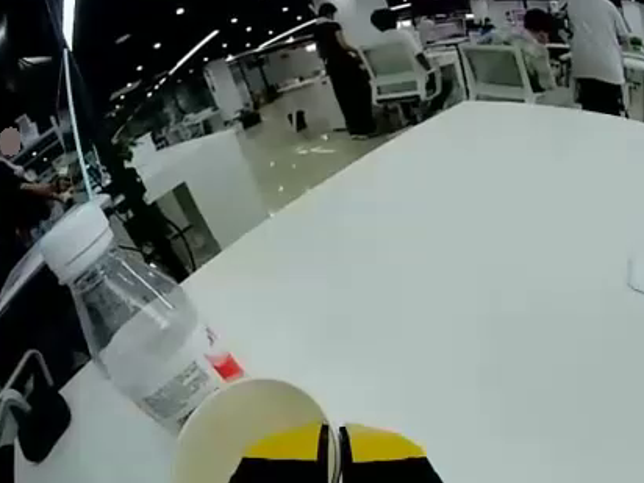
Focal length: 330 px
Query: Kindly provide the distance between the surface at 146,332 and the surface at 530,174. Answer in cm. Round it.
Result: Around 45 centimetres, point to point.
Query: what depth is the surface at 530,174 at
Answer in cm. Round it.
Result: 37 centimetres or so.
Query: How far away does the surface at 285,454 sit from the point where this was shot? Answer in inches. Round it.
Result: Roughly 3 inches from the viewpoint.
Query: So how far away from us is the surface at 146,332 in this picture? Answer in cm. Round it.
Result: About 12 centimetres.
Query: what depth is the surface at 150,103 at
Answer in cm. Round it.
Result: About 456 centimetres.
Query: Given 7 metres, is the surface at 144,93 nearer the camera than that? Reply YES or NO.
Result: YES
